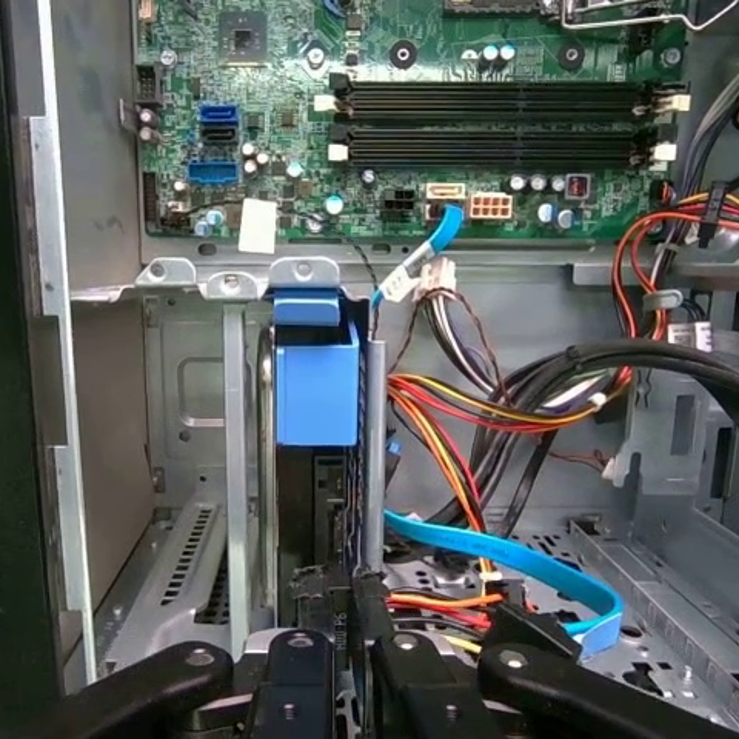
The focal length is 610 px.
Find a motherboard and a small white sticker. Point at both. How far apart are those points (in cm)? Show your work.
Motherboard: at (354, 114), depth ≈ 27.2 cm
Small white sticker: at (259, 214), depth ≈ 24.0 cm
Gap across the image ≈ 6.7 cm
Depth gap = 27.2 - 24.0 = 3.2 cm
Straight-line distance = √(gap across the image² + depth gap²) = √(6.7² + 3.2²) = 7.4 cm
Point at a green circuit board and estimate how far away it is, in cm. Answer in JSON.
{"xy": [225, 53], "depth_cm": 27.5}
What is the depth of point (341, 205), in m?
0.282
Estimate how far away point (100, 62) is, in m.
0.239
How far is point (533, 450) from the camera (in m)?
0.318
